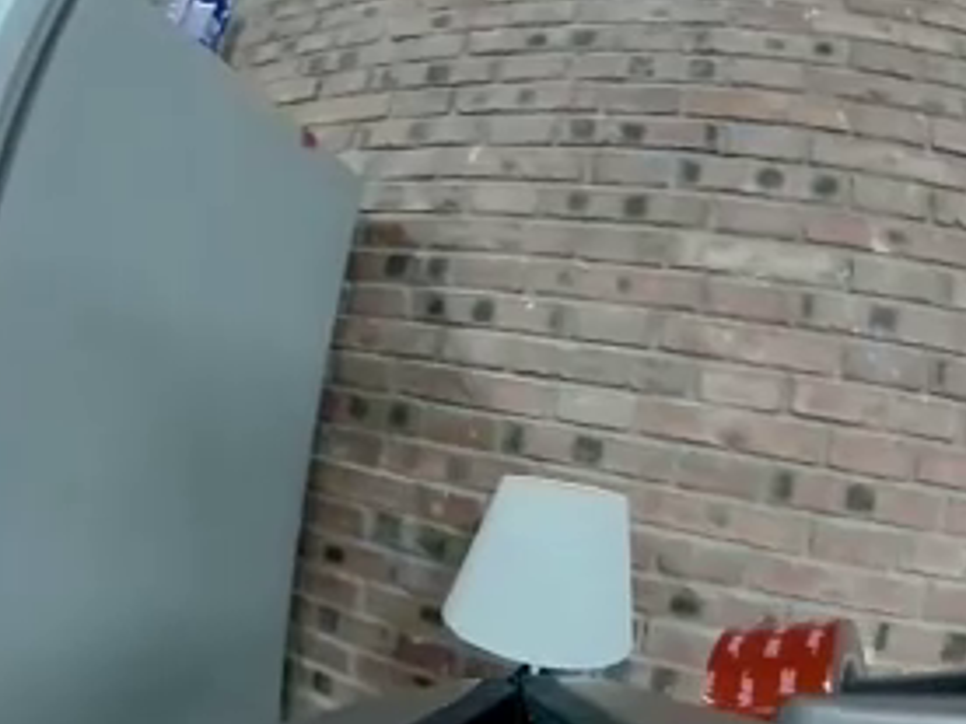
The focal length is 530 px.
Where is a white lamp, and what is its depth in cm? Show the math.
Pixel: (540, 596)
Opposite edges: (460, 573), (628, 573)
Span in pixels = 628 - 460 = 168 px
Physical span ≈ 17.6 cm
Distance = focal length × physical span / span in pixels = 530 × 17.6 / 168 = 55.5 cm
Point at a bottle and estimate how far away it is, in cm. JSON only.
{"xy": [204, 8], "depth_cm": 47.5}
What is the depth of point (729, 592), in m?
0.65
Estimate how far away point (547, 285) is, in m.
0.74
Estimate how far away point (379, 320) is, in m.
0.81
